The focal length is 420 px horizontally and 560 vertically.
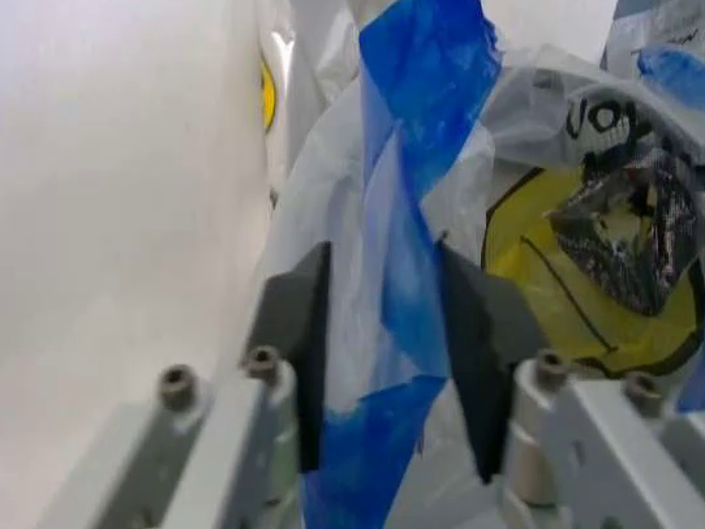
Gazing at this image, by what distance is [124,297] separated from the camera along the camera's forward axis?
14.79 inches

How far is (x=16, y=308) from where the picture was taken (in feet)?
1.070

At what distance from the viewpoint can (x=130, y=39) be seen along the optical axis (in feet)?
0.970

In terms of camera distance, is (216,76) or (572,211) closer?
(572,211)

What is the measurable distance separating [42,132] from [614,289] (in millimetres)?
364

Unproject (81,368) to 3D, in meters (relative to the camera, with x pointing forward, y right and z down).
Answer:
(0.380, -0.249, 0.071)

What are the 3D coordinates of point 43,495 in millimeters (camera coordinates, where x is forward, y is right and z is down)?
(416, -312, 175)

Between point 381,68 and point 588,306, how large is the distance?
14.7 centimetres

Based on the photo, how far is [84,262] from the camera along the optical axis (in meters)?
0.342

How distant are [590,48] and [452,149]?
2.034ft

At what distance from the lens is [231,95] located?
35.4 centimetres

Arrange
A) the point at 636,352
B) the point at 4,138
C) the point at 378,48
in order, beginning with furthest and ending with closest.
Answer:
the point at 4,138
the point at 636,352
the point at 378,48

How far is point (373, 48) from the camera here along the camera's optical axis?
0.152 m

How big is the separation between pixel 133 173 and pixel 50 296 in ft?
0.336

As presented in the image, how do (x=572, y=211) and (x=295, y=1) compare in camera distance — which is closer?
(x=572, y=211)

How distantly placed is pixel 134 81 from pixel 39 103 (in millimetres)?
61

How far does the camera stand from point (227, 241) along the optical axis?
0.414 m

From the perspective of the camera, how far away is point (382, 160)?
0.146 metres

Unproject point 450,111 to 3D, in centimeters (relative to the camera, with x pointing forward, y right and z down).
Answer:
(15.7, 3.6, -4.2)

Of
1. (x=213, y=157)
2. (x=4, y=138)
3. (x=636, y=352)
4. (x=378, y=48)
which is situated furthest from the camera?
(x=213, y=157)

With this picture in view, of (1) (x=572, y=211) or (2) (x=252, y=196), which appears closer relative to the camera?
(1) (x=572, y=211)

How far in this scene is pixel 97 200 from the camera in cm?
32.7

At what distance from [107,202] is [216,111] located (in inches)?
4.05
